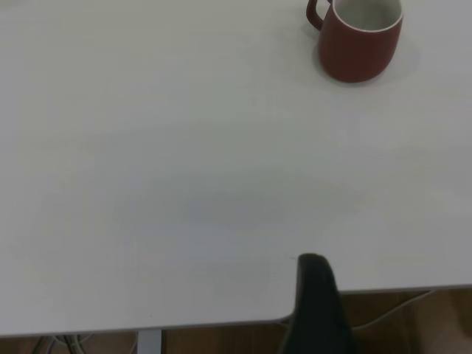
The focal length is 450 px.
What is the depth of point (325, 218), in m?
0.50
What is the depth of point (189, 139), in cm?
54.2
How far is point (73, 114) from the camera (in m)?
0.56
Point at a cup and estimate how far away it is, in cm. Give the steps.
Pixel: (352, 54)
Endpoints: (318, 41), (397, 41)
Apparent size = 397 − 318 = 79 px
Physical size ≈ 9.2 cm
Depth = focal length × physical size / apparent size = 450 × 9.2 / 79 = 52.4 cm
